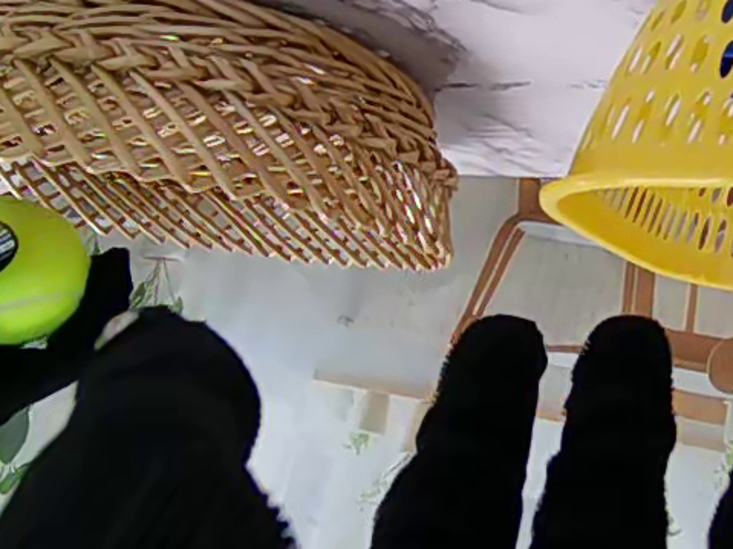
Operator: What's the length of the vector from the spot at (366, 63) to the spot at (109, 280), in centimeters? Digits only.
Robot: 17.4
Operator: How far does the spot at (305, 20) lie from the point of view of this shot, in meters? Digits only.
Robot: 0.309
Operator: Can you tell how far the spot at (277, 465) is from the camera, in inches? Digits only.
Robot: 33.4
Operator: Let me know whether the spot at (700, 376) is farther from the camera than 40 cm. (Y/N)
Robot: Y
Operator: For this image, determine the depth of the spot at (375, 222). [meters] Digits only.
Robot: 0.316
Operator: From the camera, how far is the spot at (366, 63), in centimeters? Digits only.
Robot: 32.1
